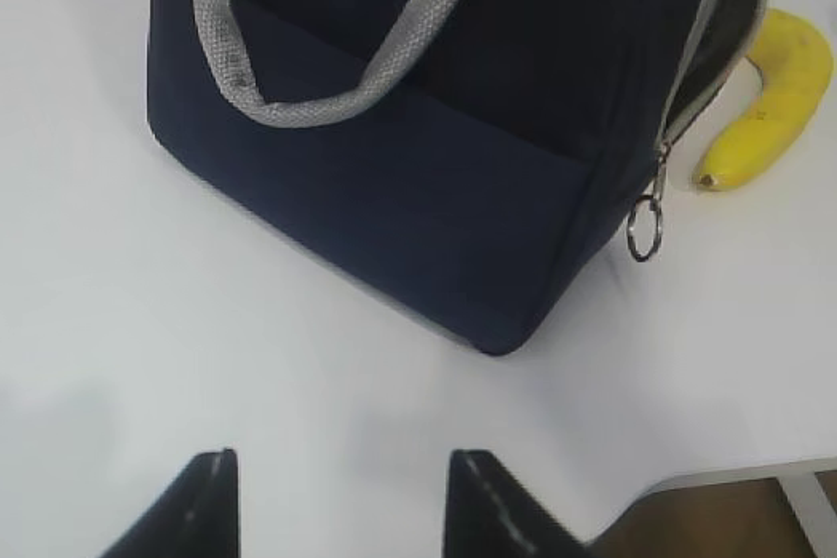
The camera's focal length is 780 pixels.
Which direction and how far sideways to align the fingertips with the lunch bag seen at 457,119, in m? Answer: right 0.041 m
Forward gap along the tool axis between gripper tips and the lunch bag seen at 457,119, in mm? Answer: 176 mm
